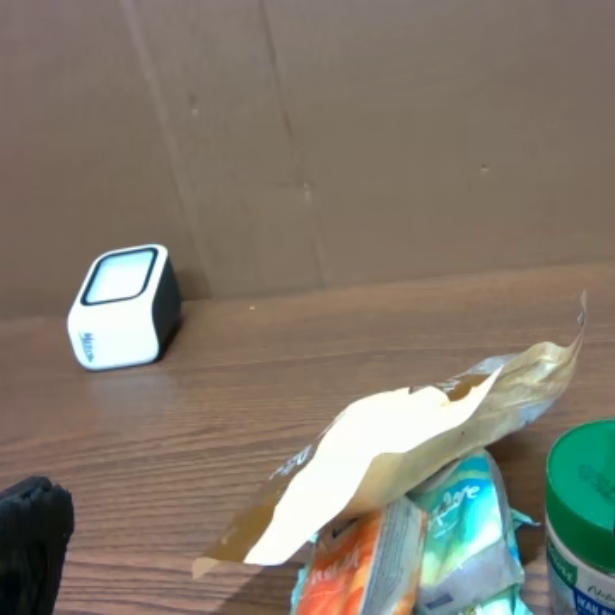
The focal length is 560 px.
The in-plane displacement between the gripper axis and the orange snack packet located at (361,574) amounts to 0 centimetres to the right and 11 centimetres down.
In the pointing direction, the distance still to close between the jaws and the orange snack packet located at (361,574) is 8 centimetres.
